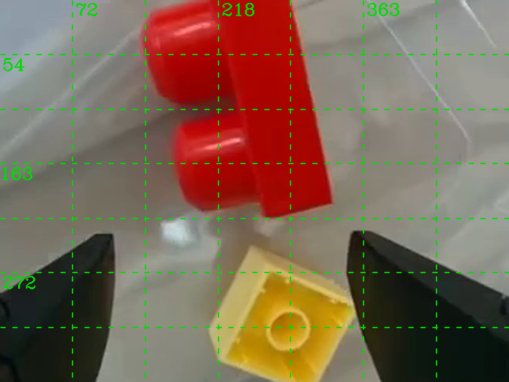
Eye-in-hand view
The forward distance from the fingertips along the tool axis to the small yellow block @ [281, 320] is 4 centimetres.
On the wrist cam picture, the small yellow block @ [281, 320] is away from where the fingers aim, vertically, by 5 centimetres down.
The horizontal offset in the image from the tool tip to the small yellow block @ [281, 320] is 2 centimetres to the right.
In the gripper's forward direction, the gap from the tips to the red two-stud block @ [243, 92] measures 3 centimetres.
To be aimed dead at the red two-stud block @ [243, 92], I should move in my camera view up.
